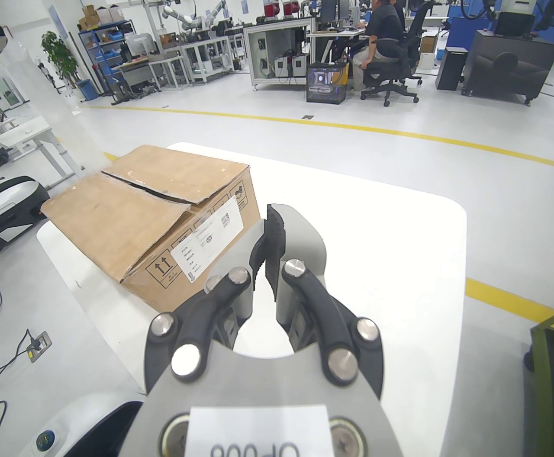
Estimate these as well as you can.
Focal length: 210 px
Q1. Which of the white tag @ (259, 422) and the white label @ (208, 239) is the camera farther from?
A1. the white label

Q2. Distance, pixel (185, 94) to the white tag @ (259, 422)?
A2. 4960 mm

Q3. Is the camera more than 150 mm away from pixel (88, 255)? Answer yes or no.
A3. yes

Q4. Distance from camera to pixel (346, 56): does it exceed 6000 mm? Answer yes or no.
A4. no

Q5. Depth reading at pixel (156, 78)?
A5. 4604 mm

